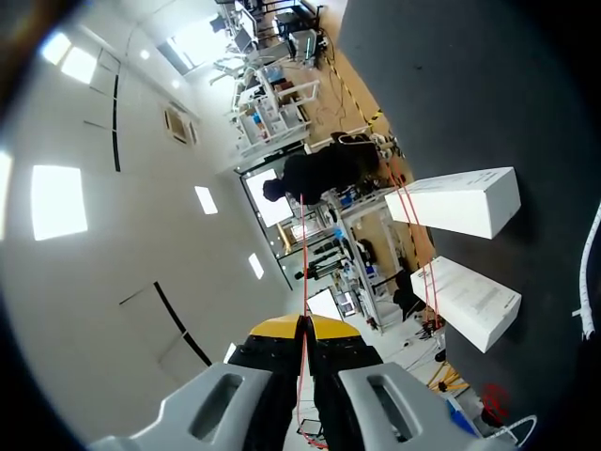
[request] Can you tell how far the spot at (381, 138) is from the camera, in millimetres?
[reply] 1667 mm
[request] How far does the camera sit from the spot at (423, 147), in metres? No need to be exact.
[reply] 0.35 m
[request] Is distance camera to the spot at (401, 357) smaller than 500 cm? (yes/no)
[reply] yes
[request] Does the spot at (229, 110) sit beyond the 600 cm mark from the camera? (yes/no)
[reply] no
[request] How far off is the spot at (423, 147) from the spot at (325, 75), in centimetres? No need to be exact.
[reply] 254 cm
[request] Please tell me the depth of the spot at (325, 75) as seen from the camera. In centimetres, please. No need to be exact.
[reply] 205 cm
